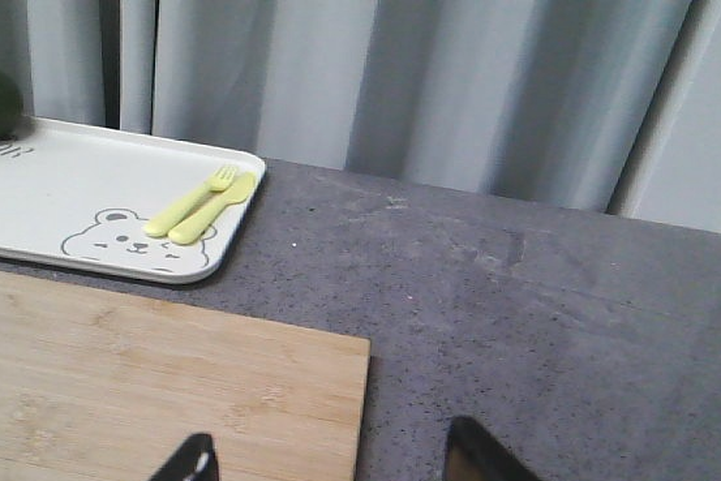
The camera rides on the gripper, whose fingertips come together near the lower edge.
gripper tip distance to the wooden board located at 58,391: 11.2 inches
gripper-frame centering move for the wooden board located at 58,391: 6.0 inches to the left, 4.1 inches down
